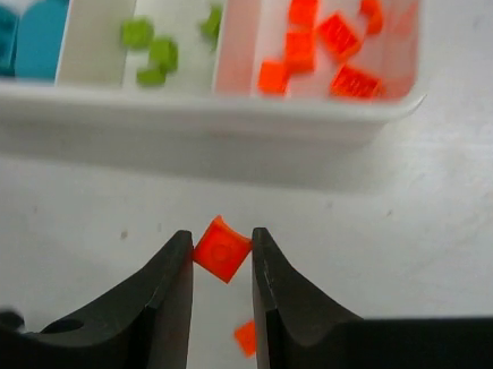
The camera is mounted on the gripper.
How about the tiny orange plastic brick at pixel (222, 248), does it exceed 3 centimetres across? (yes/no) no
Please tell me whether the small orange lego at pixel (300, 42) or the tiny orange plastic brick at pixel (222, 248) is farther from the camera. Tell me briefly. The small orange lego sits farther back.
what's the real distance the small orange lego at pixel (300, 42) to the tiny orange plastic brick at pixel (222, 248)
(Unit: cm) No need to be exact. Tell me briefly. Best guess: 15 centimetres.
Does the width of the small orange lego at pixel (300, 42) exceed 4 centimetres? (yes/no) no
